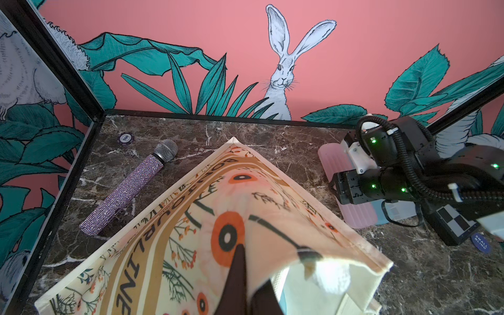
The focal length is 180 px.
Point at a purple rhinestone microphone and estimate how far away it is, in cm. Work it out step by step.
Location: (146, 171)
Edge pixels: (122, 181), (136, 194)
Span in the image = √((136 - 122)² + (194 - 181)²) = 19 px
Real span ≈ 4.0 cm
Distance = focal length × real span / span in the image = 180 × 4.0 / 19 = 37.9 cm
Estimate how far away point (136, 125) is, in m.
0.51
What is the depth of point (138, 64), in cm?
43.7
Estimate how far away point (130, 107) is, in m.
0.54
